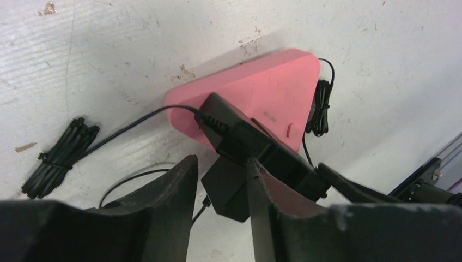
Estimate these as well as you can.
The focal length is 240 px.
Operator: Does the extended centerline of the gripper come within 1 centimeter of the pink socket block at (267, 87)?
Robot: Nope
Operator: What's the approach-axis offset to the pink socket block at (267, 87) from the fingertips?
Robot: 6.7 centimeters
